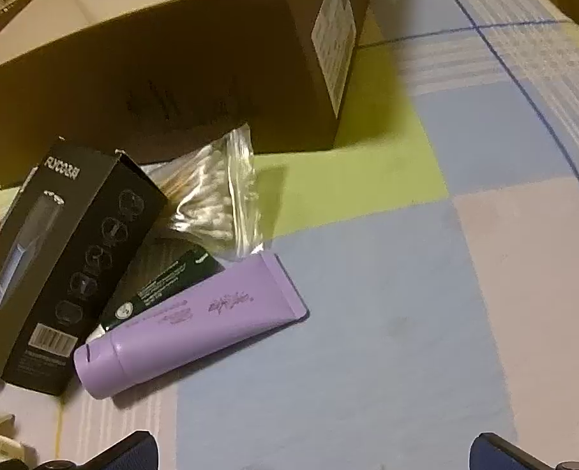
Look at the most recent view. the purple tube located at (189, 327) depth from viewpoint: 211 millimetres
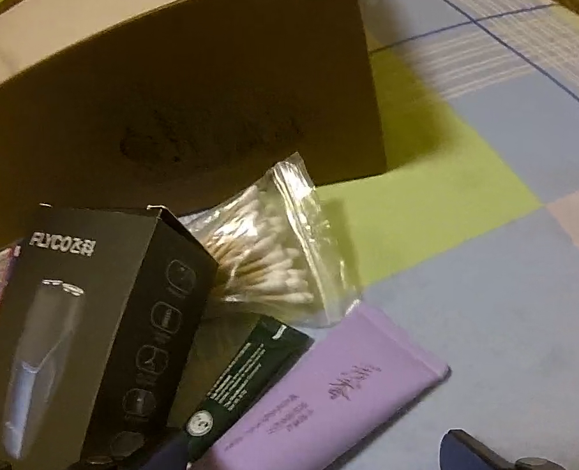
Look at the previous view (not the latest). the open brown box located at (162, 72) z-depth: 256 millimetres
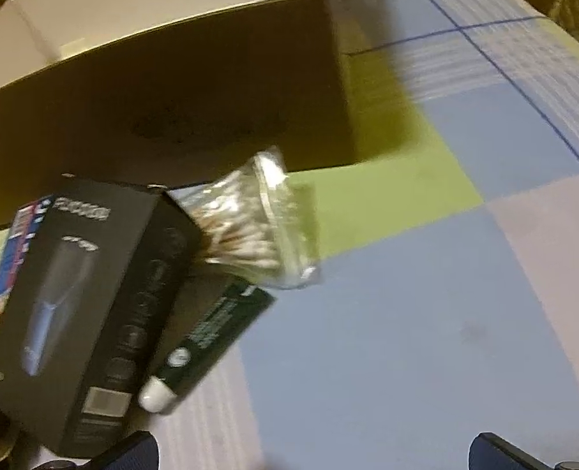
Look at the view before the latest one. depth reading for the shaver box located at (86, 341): 148 millimetres
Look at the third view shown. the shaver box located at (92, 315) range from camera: 194 millimetres
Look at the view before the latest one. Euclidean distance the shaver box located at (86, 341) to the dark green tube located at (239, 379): 62 millimetres
